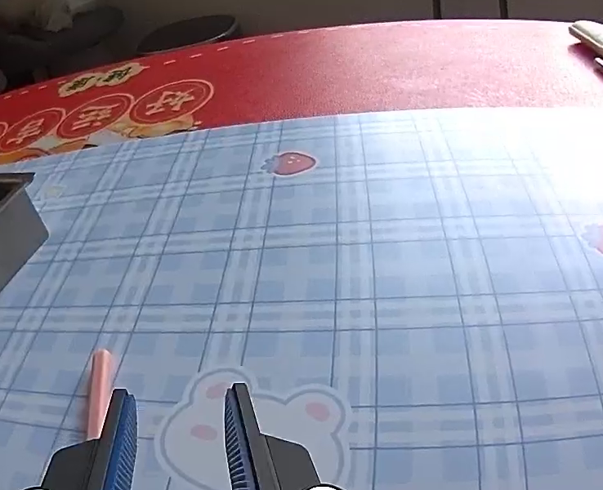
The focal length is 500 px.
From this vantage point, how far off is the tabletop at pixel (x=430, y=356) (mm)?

Estimated at 179 mm.

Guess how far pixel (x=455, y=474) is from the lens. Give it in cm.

Roughly 14.3 cm from the viewpoint.

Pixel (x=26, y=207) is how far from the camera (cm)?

About 24.7 cm from the camera.

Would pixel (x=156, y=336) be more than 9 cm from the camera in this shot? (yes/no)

Yes.

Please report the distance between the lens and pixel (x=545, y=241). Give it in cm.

Depth: 21.7 cm.

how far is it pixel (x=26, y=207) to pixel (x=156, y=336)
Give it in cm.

Approximately 11.7 cm.

